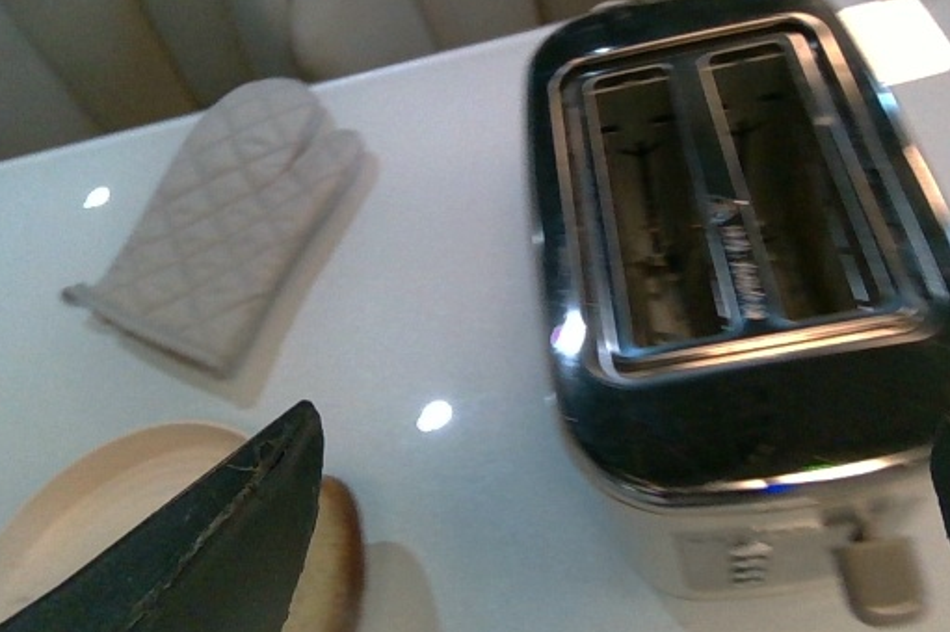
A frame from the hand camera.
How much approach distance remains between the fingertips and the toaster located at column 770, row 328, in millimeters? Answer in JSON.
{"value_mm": 133}
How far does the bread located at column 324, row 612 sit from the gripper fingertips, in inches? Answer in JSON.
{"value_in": 12.3}
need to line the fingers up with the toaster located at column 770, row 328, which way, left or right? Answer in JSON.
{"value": "right"}
